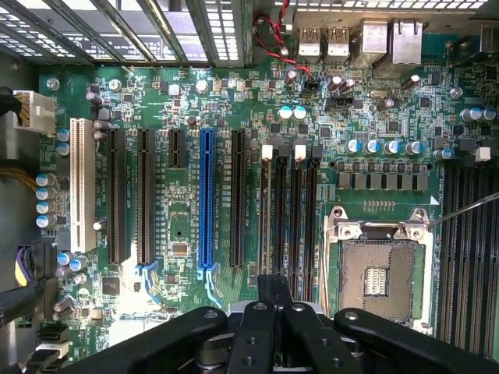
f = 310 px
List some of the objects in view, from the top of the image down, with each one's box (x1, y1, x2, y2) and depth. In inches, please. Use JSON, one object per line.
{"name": "green motherboard", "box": [40, 35, 497, 361], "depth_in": 8.2}
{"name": "silver capacitor", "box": [284, 69, 299, 86], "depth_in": 7.6}
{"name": "silver capacitor", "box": [327, 76, 342, 92], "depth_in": 7.6}
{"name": "white power connector", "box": [13, 90, 56, 136], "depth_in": 7.4}
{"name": "silver capacitor", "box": [86, 91, 103, 106], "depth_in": 7.7}
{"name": "silver capacitor", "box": [376, 98, 395, 111], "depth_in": 7.7}
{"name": "white PCI slot", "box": [69, 118, 96, 252], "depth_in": 7.6}
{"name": "black PCIe slot", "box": [137, 129, 156, 266], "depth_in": 7.8}
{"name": "black PCIe slot", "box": [106, 129, 126, 264], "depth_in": 7.9}
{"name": "blue PCIe slot", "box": [198, 129, 215, 269], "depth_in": 7.9}
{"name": "black RAM slot", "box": [168, 129, 186, 168], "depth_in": 7.9}
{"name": "black PCIe slot", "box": [230, 130, 246, 267], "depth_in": 8.0}
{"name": "silver capacitor", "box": [383, 140, 399, 155], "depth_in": 7.8}
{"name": "silver capacitor", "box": [405, 141, 423, 155], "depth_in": 7.8}
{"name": "black PCIe slot", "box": [273, 157, 288, 275], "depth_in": 7.8}
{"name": "black PCIe slot", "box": [303, 159, 320, 302], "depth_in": 8.1}
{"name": "black PCIe slot", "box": [259, 160, 271, 274], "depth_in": 8.2}
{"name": "black PCIe slot", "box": [288, 161, 303, 300], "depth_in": 8.0}
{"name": "black RAM slot", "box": [437, 161, 499, 357], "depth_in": 8.2}
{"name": "silver capacitor", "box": [53, 295, 74, 312], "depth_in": 8.1}

